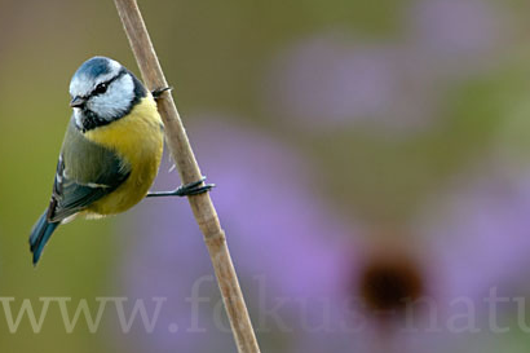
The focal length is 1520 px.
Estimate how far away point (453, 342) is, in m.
0.984
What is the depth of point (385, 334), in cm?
73.7
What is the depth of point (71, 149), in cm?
69.2
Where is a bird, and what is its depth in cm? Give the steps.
Position in the image: (106, 149)
Edge pixels: (36, 263), (132, 74)
Span in pixels = √((132 - 36)² + (263 - 74)²) = 212 px
Actual span ≈ 9.0 cm
Depth = focal length × actual span / span in pixels = 1520 × 9.0 / 212 = 64.5 cm
